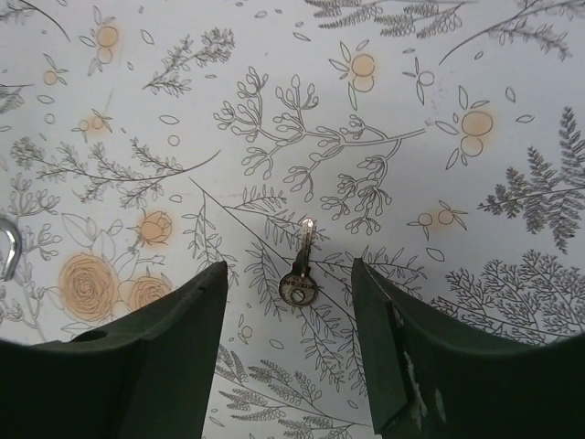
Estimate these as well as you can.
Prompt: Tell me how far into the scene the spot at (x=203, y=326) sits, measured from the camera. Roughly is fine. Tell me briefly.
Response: 110 mm or so.

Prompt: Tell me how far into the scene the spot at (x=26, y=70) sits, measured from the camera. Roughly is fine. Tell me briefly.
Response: 204 mm or so.

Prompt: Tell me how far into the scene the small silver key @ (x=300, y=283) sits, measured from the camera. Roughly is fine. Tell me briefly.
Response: 178 mm or so.

